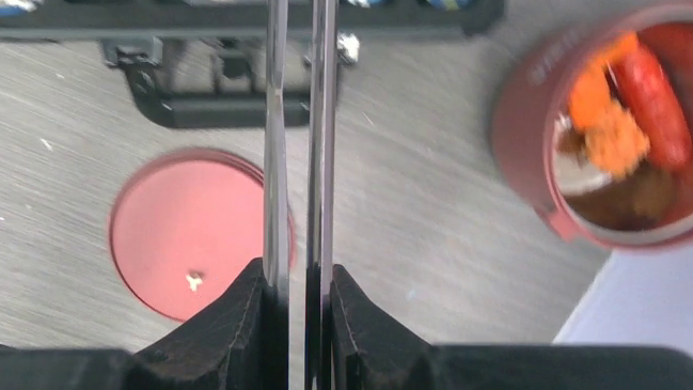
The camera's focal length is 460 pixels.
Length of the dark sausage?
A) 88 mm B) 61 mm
A
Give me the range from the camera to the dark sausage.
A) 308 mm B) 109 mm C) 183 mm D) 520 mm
A
